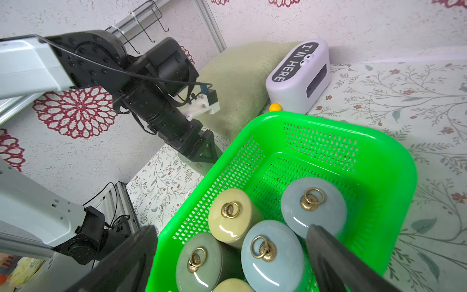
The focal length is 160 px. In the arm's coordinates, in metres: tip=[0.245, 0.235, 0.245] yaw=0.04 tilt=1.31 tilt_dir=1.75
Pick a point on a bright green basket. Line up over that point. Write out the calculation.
Bright green basket: pixel (394, 162)
Going straight down, the gripper lands at: (289, 279)
Offset right in the picture ≈ 0.157 m
Offset up in the picture ≈ 0.102 m
Picture right, in the arm's axes = (cos(yaw), sin(yaw)) = (cos(0.04), sin(0.04)) = (0.999, 0.040)
Picture up, in the arm's axes = (-sin(yaw), cos(yaw)) = (-0.040, 0.999)
Move = offset right × picture right + offset up × picture up = 0.157 × (0.999, 0.040) + 0.102 × (-0.040, 0.999) = (0.153, 0.108) m
Goal = tip + move = (0.245, 0.235) + (0.153, 0.108) = (0.398, 0.343) m
Length of the move = √(0.153² + 0.108²) = 0.187 m
Lined up to begin with (within 0.02 m)? 0.187 ≥ 0.02, so no
